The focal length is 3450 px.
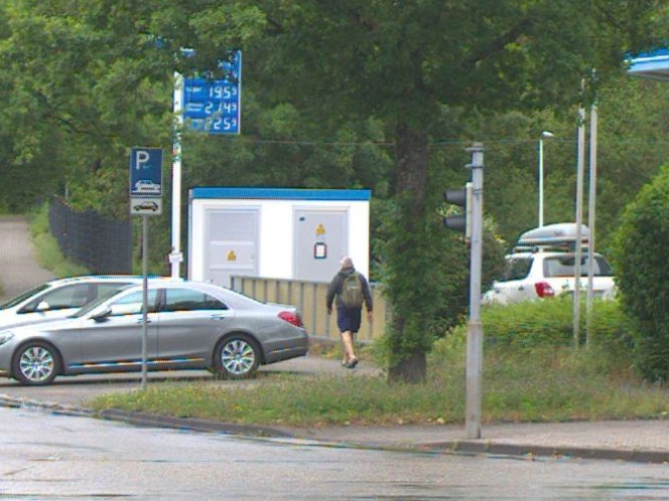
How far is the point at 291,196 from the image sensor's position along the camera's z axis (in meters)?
79.5

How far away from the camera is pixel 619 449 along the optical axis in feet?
112

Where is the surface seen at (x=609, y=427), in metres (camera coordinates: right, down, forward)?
(3.03, 1.94, 38.16)

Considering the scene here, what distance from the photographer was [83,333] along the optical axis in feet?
169

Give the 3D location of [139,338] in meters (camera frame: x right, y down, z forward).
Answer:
(-2.93, 1.31, 51.71)

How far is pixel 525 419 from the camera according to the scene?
39311 millimetres

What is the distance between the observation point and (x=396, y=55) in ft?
135

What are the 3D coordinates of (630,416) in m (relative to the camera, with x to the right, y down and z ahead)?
(3.37, 1.89, 39.46)

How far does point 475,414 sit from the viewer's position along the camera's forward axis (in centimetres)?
3936

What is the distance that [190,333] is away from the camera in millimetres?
51814

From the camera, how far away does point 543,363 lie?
1720 inches

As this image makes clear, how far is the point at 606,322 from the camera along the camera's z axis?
49.3m
